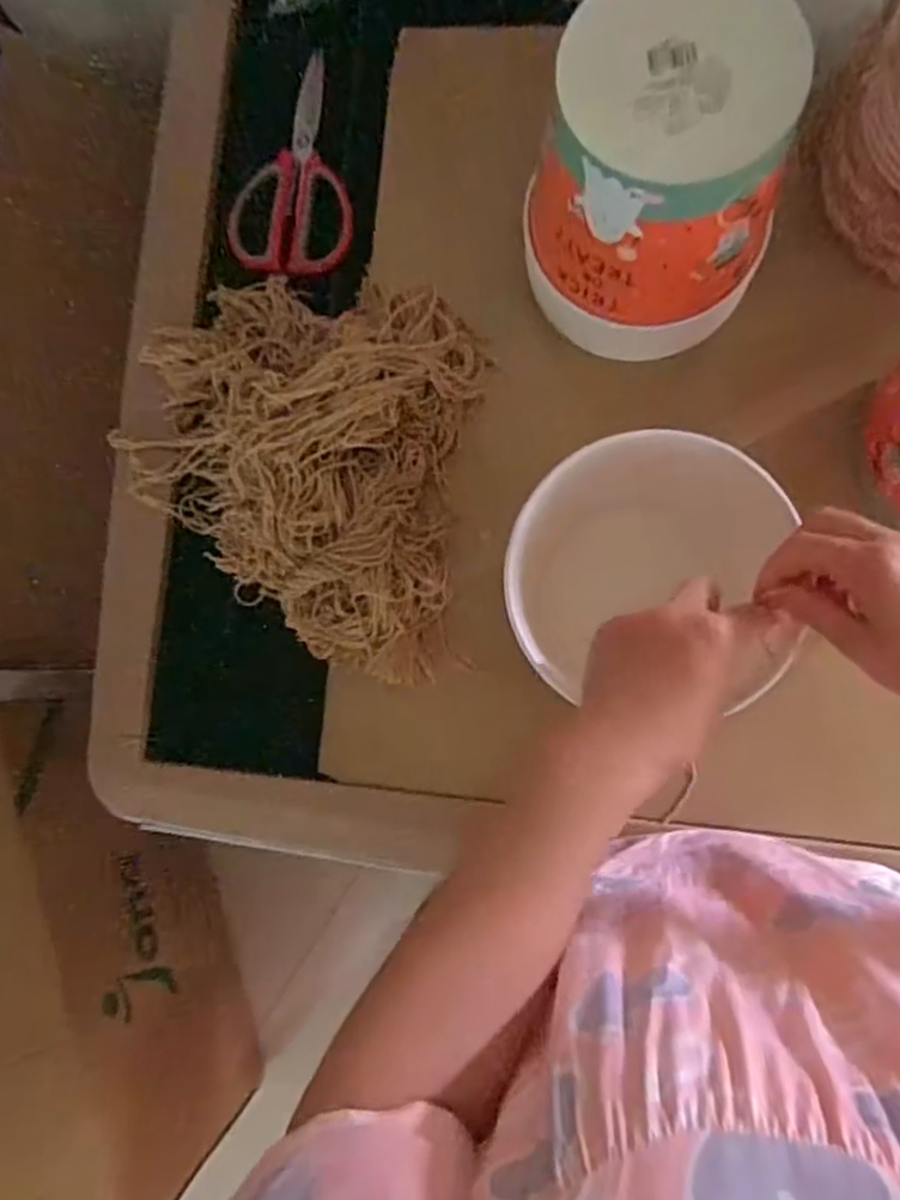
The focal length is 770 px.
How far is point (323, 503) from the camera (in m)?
0.52
